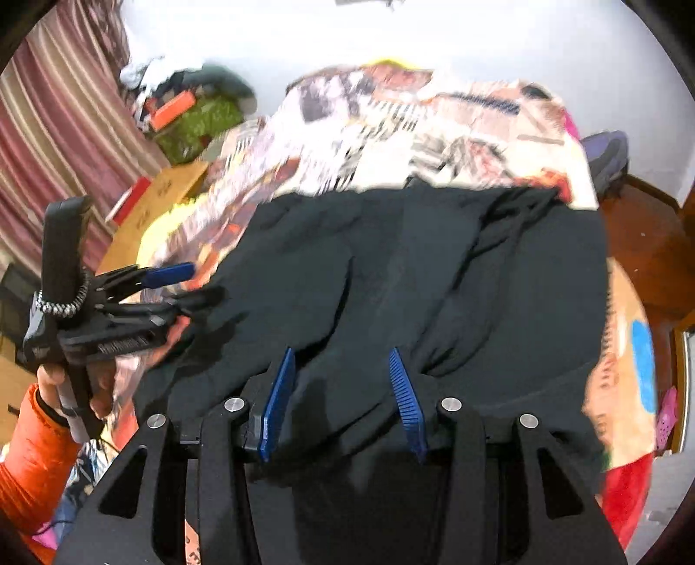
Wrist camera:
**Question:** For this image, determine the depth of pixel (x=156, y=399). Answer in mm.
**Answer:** 267 millimeters

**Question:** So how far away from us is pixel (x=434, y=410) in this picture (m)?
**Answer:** 0.075 meters

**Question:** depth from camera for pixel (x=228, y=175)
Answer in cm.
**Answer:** 59.6 centimeters

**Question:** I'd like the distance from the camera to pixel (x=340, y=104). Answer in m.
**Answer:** 0.506 meters

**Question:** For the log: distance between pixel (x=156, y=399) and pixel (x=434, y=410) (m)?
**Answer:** 0.347 meters

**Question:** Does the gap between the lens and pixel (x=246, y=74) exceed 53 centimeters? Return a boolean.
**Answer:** True

